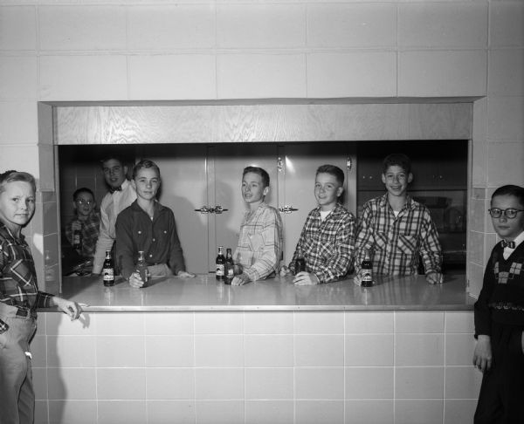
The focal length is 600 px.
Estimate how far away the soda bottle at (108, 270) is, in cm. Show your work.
Edge pixels: (108, 250), (108, 286)
Physical size ≈ 19.6 cm
Size in the image = 286 − 250 = 36 px
Distance = focal length × physical size ÷ size in the image = 600 × 19.6 ÷ 36 = 326.7 cm
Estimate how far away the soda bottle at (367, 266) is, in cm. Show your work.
Edge pixels: (366, 251), (366, 287)
Physical size ≈ 18.9 cm
Size in the image = 287 − 251 = 36 px
Distance = focal length × physical size ÷ size in the image = 600 × 18.9 ÷ 36 = 315.0 cm
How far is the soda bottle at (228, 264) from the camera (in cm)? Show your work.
Edge pixels: (230, 248), (229, 284)
Physical size ≈ 20.2 cm
Size in the image = √((230 − 229)² + (284 − 248)²) = 36 px
Distance = focal length × physical size ÷ size in the image = 600 × 20.2 ÷ 36 = 336.7 cm
